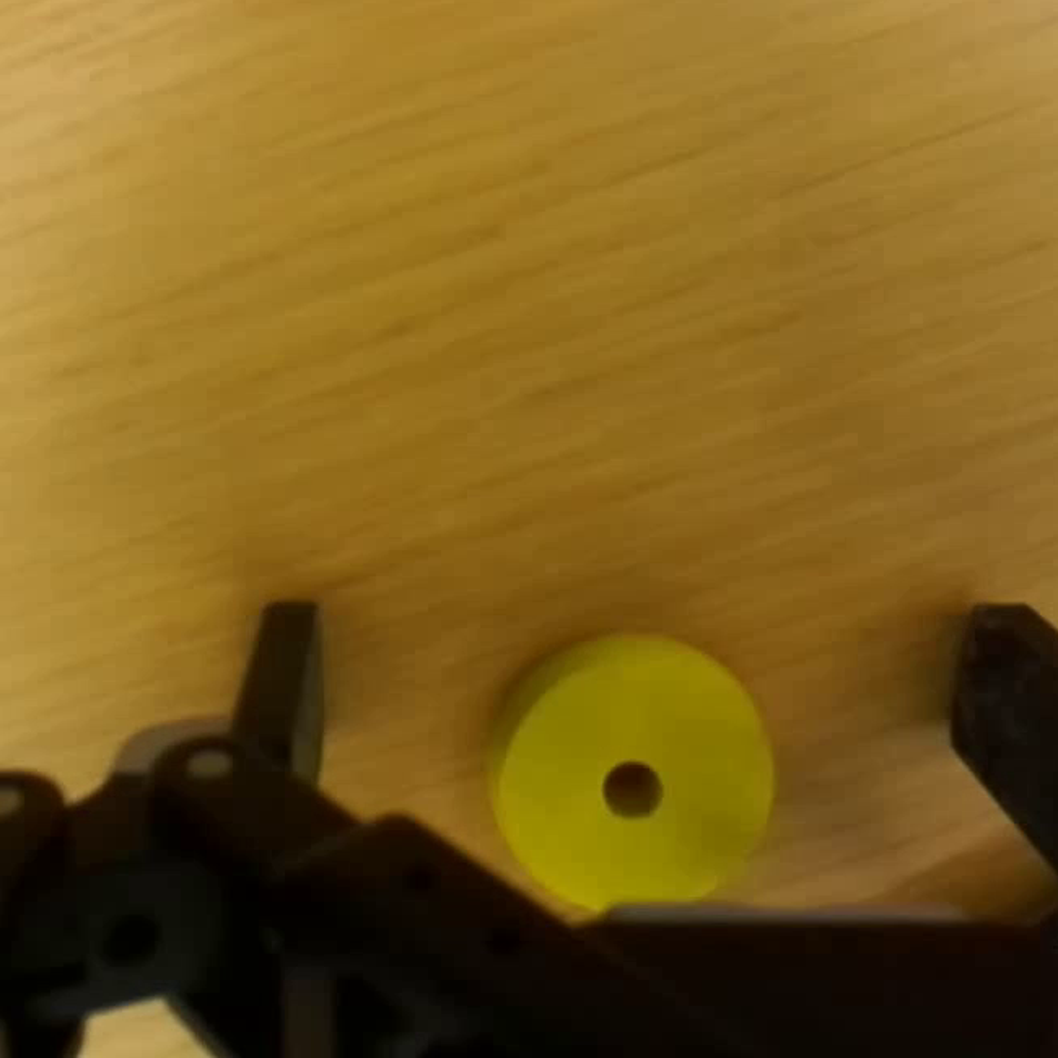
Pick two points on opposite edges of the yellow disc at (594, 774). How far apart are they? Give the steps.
True span ≈ 3.6 cm
Opposite edges: (488, 787), (771, 754)
Span in the image = √((771 − 488)² + (787 − 754)²) = 285 px
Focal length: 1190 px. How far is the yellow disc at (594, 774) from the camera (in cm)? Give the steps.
Depth = focal length × true span ÷ span in the image = 1190 × 3.6 ÷ 285 = 15.0 cm
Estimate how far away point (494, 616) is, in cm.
16.0
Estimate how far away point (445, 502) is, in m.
0.157
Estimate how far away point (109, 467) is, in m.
0.156
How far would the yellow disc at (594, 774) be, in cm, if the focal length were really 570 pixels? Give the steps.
Depth = focal length × true span ÷ span in the image = 570 × 3.6 ÷ 285 = 7.2 cm
